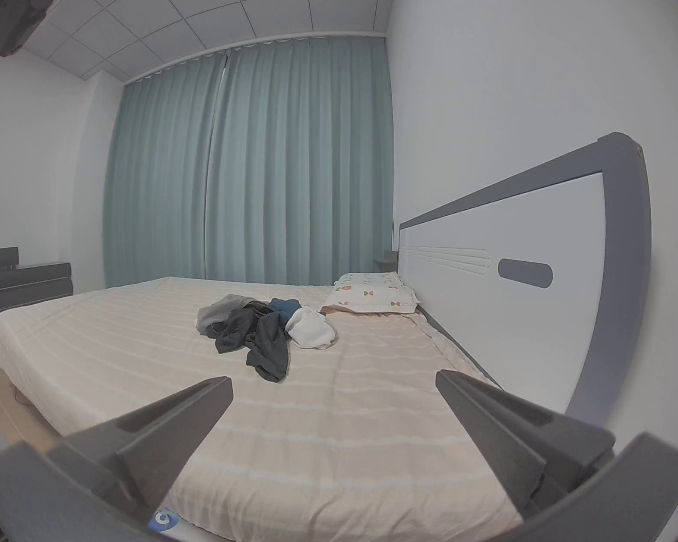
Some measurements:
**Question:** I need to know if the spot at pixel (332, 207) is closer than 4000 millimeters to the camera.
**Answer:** Yes

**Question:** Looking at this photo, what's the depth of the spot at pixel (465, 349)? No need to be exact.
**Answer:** 556 millimeters

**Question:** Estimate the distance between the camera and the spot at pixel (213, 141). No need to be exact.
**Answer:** 1741 millimeters

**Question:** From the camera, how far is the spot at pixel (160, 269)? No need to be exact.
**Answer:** 1917 millimeters

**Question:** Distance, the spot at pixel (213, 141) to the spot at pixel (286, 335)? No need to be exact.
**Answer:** 2043 millimeters

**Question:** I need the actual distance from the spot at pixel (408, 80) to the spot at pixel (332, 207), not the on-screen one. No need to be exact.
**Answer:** 1114 millimeters

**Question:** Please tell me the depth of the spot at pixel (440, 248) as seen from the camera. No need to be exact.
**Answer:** 787 millimeters

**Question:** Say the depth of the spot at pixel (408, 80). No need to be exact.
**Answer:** 1116 millimeters

